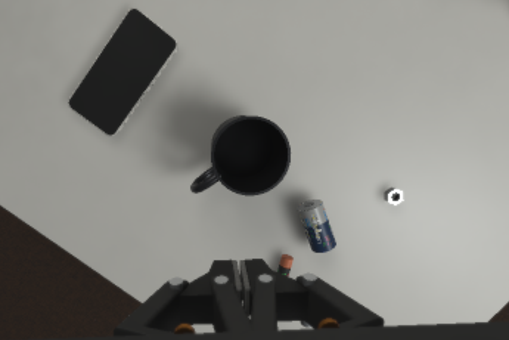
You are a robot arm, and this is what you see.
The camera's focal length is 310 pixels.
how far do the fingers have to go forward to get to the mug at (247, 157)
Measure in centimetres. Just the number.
28.3
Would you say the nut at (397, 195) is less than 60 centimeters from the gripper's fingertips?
yes
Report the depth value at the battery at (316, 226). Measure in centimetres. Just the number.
39.3
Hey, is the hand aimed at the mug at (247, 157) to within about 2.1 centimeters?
no
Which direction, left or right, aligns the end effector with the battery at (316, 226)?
right
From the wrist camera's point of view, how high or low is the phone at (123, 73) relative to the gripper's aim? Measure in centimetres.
9.4 up
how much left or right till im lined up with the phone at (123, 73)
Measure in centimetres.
11.3 to the left
